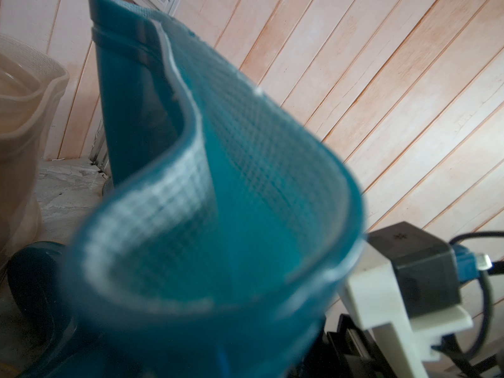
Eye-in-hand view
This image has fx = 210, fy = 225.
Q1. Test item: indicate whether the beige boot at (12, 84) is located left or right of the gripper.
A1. left

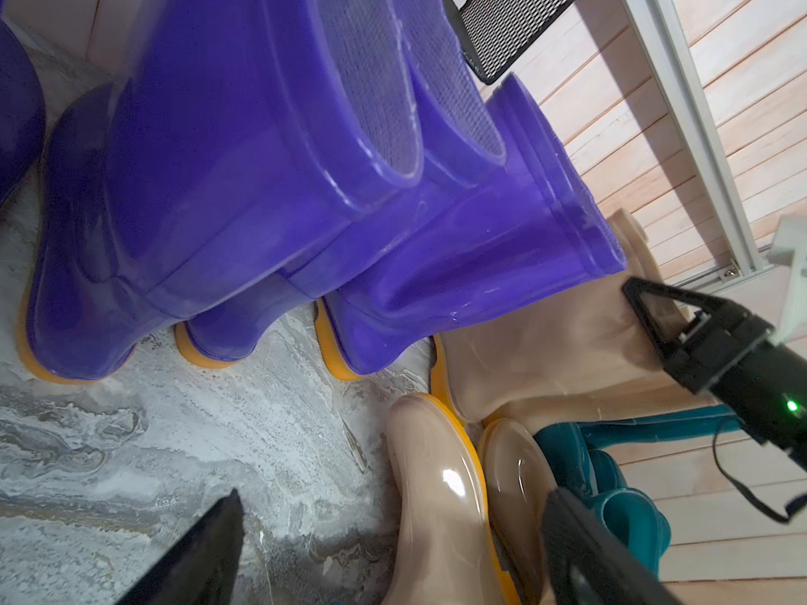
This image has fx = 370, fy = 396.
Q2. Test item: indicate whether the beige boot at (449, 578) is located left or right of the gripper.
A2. right

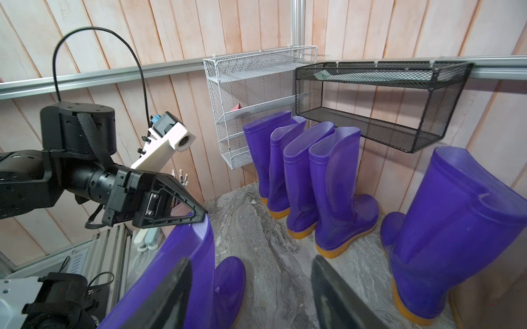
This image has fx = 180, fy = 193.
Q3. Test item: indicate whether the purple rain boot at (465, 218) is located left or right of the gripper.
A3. right

